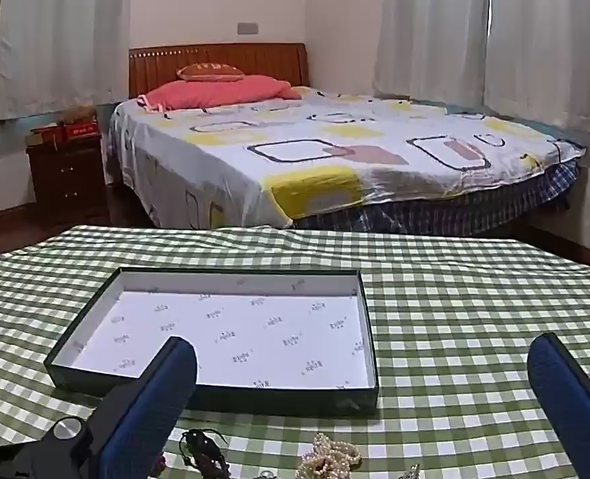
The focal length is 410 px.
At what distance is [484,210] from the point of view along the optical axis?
115.0 cm

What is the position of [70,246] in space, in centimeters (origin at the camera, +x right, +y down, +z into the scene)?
(-41.6, 1.6, 67.4)

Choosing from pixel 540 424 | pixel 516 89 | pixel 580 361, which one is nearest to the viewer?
pixel 540 424

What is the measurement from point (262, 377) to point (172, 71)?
8.463 feet

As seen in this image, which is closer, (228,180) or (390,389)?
(390,389)

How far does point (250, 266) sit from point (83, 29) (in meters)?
2.333

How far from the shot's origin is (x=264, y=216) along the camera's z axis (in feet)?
2.569

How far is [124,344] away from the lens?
0.436 meters

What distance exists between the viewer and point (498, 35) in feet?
5.176

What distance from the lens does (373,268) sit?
57.2cm

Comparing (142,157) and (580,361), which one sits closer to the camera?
(580,361)

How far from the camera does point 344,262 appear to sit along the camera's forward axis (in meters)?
0.590

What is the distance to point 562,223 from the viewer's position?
1.583 metres

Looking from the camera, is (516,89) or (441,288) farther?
(516,89)

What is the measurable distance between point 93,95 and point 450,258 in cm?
240.4

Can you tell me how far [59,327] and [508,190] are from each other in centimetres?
124.6

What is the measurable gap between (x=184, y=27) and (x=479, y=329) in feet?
9.081

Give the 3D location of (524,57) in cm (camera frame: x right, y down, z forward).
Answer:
(99.0, -81.5, 148.0)

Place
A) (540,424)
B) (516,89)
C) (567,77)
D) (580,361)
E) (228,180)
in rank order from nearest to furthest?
1. (540,424)
2. (580,361)
3. (228,180)
4. (567,77)
5. (516,89)

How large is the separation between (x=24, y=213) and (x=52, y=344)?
2364 mm

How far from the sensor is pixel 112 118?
7.734 feet

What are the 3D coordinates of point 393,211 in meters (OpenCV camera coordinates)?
(0.229, -0.065, 0.936)

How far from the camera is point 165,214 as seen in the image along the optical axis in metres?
1.427
